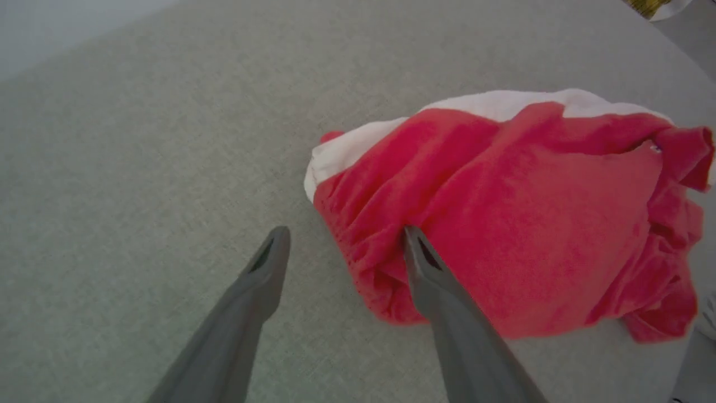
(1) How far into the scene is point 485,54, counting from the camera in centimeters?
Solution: 24 centimetres
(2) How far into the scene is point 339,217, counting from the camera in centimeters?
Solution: 12 centimetres
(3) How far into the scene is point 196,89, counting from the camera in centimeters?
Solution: 18 centimetres
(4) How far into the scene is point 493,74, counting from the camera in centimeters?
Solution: 23 centimetres
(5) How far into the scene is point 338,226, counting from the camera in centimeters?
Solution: 12 centimetres
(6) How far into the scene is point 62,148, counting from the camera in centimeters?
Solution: 15 centimetres
